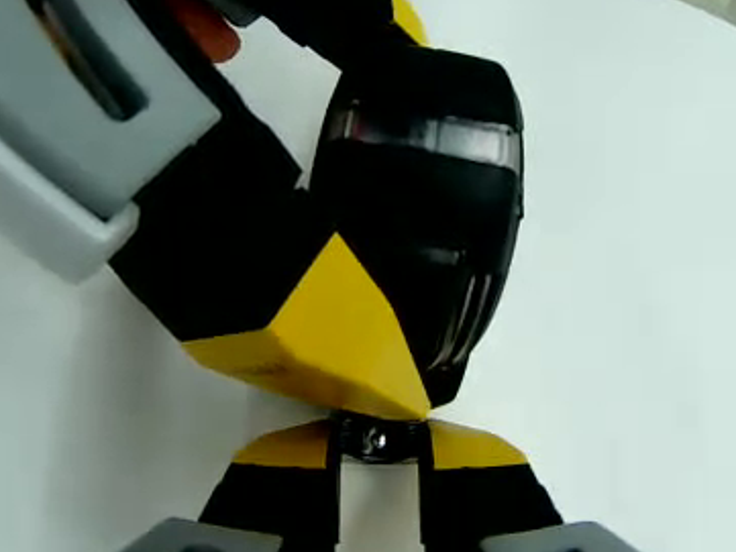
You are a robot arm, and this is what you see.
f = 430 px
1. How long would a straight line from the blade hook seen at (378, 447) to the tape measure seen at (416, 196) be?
7.7 centimeters
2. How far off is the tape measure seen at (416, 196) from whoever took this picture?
7.7 centimeters
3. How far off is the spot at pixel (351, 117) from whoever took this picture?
8.0 centimeters
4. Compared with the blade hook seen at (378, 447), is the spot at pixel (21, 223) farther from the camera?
No
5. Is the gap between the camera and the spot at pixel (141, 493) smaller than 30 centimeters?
Yes
